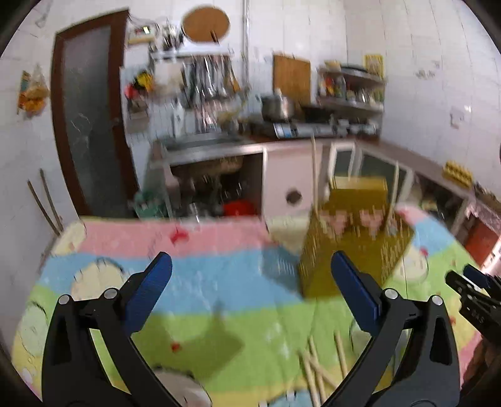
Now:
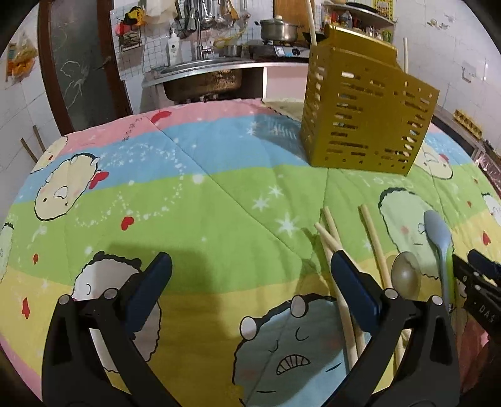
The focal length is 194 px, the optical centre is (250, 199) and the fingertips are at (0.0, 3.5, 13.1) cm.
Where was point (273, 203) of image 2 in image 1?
[276, 336]
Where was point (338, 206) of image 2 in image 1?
[319, 336]
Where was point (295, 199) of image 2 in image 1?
[290, 333]
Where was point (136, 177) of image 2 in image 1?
[174, 310]
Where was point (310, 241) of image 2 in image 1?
[299, 359]
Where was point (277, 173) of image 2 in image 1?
[279, 314]
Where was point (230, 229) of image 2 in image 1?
[249, 354]
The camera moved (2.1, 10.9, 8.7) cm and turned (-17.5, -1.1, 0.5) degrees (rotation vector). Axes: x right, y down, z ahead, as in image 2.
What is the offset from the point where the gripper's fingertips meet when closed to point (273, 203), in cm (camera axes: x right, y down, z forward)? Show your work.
Match in image 1: (276, 336)
Lens distortion: too large to triangulate
Estimated depth ~ 16.6 cm
Right of the camera = (x - centre x) * depth / focal length = (273 - 250) * 16.6 / 194 = 2.0 cm
Down from the camera = (y - centre y) * depth / focal length = (203 - 199) * 16.6 / 194 = 0.3 cm
Offset = (right, down, depth) - fingertips = (2.0, 0.3, 16.6) - (0.0, 3.5, 13.1) = (2.0, -3.2, 3.5) cm
Would the fingertips close on that exact spot? no
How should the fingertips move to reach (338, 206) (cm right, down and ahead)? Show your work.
Match in image 1: (319, 336)
Lens distortion: too large to triangulate
Estimated depth ~ 16.1 cm
Right of the camera ~ 7.9 cm
Down from the camera ~ 0.6 cm
Offset = (right, down, depth) - fingertips = (7.9, 0.6, 16.1) - (0.0, 3.5, 13.1) = (7.9, -2.9, 3.0) cm
Would the fingertips close on that exact spot? no
